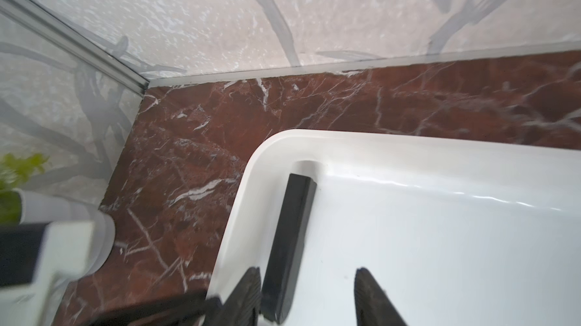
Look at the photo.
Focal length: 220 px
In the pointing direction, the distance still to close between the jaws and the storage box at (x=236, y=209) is 11 cm.
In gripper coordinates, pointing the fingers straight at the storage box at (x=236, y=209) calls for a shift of 7 cm to the left and 6 cm down.
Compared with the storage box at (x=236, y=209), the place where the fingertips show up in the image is lower.
